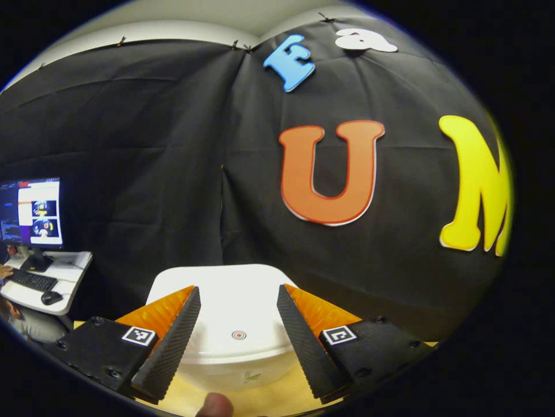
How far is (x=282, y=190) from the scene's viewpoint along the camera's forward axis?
554mm

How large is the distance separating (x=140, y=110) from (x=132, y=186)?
0.357 meters

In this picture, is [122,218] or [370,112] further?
[122,218]

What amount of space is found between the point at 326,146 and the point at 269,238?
360 millimetres

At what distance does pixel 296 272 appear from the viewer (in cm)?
51.0

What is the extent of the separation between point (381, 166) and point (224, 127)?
616 millimetres

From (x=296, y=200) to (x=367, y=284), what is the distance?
0.317 metres

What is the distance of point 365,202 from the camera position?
386mm

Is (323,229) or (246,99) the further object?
(246,99)

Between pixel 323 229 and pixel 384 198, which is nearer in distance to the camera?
pixel 384 198

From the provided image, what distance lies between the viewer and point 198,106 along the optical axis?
59.8 cm

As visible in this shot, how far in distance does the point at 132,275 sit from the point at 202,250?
378mm

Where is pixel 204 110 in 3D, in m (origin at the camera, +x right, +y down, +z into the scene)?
(-0.278, -0.463, 0.616)

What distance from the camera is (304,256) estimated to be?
49.4cm

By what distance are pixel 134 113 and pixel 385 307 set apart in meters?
1.061

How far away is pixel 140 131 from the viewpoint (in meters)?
0.500

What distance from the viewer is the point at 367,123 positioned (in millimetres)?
362

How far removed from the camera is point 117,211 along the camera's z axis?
1.714 feet

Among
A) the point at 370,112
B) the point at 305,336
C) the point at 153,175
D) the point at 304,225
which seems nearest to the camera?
the point at 305,336

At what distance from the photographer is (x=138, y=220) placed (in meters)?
0.574

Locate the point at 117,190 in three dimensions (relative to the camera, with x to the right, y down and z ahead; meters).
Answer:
(-0.602, -0.087, 0.508)

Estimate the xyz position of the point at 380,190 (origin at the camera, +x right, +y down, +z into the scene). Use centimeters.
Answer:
(22.7, -4.4, 36.0)

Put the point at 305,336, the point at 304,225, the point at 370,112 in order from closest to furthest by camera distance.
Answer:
the point at 305,336 < the point at 370,112 < the point at 304,225
